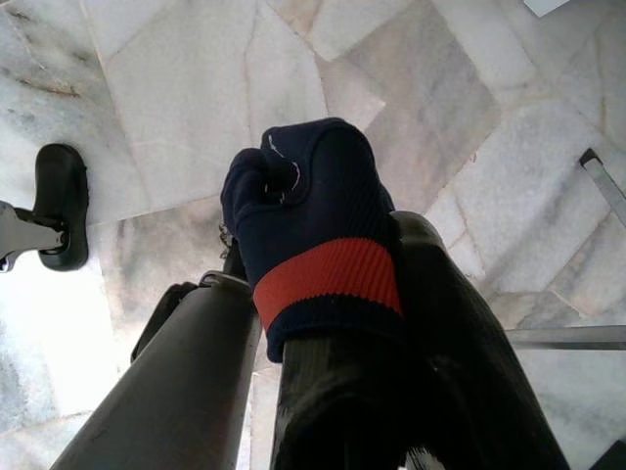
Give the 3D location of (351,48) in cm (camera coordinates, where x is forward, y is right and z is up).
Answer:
(61.2, 5.8, 28.3)

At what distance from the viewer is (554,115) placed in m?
0.669

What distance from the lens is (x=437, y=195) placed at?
68.0 cm

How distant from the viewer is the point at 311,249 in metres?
0.069

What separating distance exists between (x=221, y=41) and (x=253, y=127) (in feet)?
0.435

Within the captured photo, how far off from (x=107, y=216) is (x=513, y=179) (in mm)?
677

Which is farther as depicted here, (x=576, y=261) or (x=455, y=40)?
(x=576, y=261)

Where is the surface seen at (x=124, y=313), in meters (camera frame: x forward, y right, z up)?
(0.653, -0.313, -0.136)

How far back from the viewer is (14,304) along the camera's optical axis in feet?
2.087

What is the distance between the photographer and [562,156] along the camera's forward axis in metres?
0.684

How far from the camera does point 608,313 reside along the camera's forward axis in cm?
75.0

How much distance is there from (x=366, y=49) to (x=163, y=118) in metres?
0.330

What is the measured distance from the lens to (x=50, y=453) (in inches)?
27.59

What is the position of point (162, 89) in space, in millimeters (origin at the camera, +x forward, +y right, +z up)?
(592, -227, 213)

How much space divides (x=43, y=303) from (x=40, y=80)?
1.129ft

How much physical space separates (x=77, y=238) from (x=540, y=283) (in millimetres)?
791

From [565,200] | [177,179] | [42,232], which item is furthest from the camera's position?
[565,200]

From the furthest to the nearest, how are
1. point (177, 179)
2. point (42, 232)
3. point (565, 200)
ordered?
point (565, 200), point (177, 179), point (42, 232)

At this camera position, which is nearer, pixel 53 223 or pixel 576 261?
pixel 53 223

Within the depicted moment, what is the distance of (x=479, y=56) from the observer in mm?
638

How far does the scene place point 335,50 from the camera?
24.01 inches

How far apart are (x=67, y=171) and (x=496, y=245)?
71.1cm

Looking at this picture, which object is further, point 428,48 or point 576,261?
point 576,261
